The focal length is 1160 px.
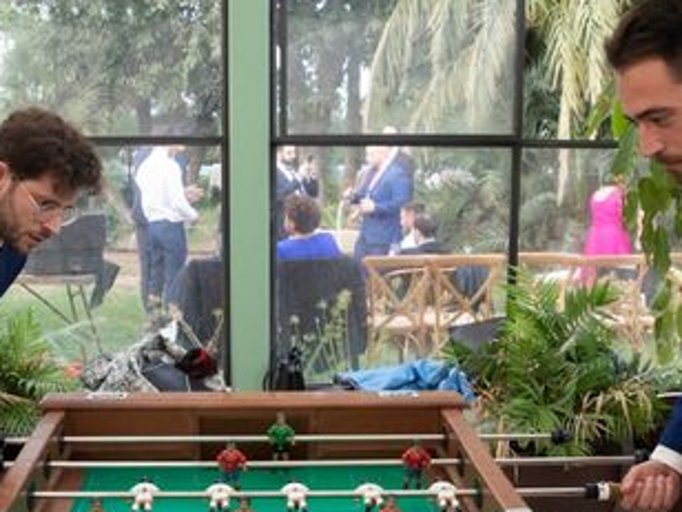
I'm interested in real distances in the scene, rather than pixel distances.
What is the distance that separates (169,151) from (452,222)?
4.05 feet

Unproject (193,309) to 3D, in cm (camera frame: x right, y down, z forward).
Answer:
(-63, 23, 495)

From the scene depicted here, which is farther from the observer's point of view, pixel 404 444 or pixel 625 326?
pixel 625 326

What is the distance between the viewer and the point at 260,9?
4.76 meters

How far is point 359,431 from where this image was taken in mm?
2773

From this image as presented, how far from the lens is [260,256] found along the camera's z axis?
4868 millimetres

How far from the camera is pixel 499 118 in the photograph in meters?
4.98

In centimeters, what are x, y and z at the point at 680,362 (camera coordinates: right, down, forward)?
(145, 46, 506)

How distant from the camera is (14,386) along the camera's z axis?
4250mm

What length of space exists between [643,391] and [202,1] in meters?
2.35

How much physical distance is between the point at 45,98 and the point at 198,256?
0.91 meters

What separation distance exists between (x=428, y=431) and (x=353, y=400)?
0.64 feet

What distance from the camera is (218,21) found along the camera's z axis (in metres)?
4.89

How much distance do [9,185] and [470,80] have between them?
2.89m

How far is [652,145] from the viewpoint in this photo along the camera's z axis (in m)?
2.11

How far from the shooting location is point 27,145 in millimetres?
2399

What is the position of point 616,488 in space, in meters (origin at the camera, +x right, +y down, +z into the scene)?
(0.53, 0.45, 2.24)

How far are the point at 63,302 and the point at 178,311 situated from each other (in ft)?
1.65

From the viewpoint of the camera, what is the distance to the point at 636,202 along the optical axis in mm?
4142

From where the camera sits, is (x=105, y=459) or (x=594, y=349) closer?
(x=105, y=459)
